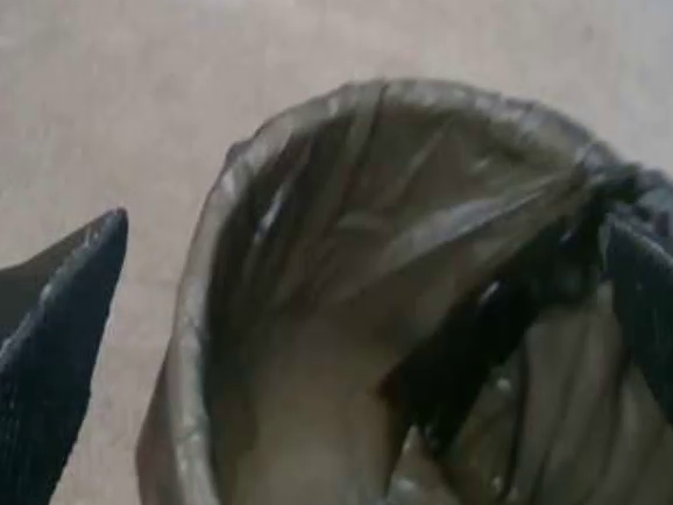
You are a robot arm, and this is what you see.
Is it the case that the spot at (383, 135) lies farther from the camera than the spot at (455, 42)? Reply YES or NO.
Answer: NO
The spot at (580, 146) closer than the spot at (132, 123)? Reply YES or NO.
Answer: YES
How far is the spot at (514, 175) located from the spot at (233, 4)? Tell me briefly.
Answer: That's roughly 0.464 m.
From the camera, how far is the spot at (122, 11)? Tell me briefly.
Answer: Around 0.600 m.
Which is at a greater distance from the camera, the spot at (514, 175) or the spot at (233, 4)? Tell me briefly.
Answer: I'd go with the spot at (233, 4).
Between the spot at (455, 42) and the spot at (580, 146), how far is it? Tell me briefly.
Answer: My estimate is 0.495 m.
